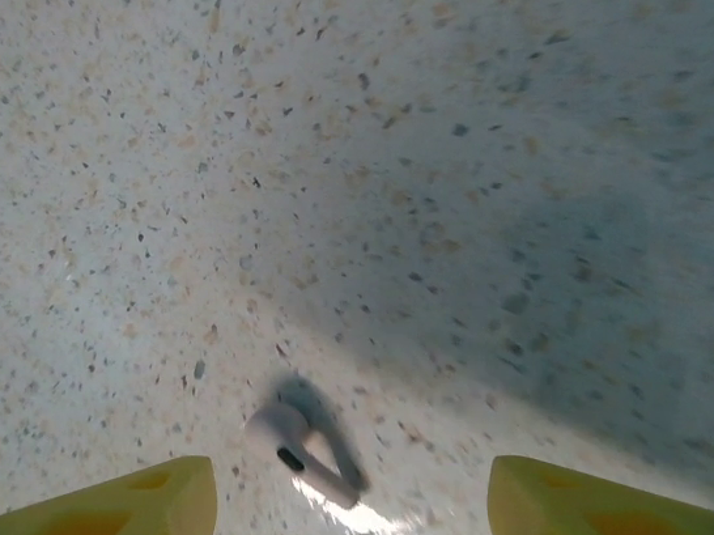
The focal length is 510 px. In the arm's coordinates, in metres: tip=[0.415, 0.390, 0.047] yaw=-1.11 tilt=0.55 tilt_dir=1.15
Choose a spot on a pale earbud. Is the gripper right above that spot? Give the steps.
Pale earbud: pixel (279, 428)
Where the gripper would land: (397, 430)
Error right in the image ≈ -0.025 m
Error up in the image ≈ 0.000 m
Image right, in the arm's axes = (cos(yaw), sin(yaw)) = (cos(-1.11), sin(-1.11)) = (0.445, -0.896)
Image up, in the arm's axes = (-sin(yaw), cos(yaw)) = (0.896, 0.445)
Move = error right × image right + error up × image up = -0.025 × (0.445, -0.896) + 0.000 × (0.896, 0.445) = (-0.011, 0.022) m
Goal = tip + move = (0.415, 0.390) + (-0.011, 0.022) = (0.404, 0.412) m
Distance to move = √((-0.011)² + 0.022²) = 0.025 m
Lined up (within 0.02 m)? 0.025 ≥ 0.02, so no
